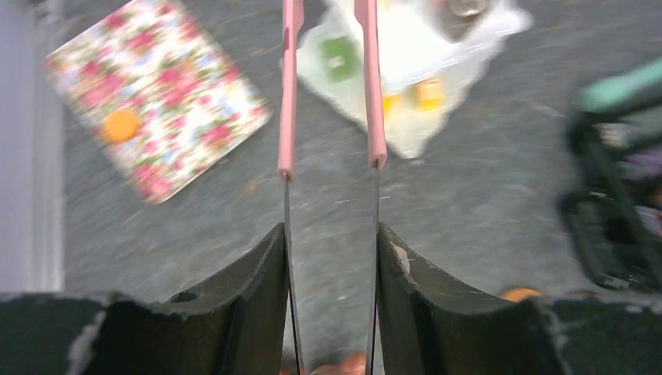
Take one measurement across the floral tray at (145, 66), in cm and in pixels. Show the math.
True size ≈ 22.9 cm
Edge pixels: (94, 138), (216, 44)
Size in the image = √((216 - 94)² + (138 - 44)²) = 154 px
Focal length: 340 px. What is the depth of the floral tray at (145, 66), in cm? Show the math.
Depth = focal length × true size / size in the image = 340 × 22.9 / 154 = 50.6 cm
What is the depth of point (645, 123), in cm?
44.9
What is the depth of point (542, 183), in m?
0.50
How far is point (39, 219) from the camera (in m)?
0.47
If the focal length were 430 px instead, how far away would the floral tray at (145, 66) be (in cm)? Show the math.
Depth = focal length × true size / size in the image = 430 × 22.9 / 154 = 63.9 cm
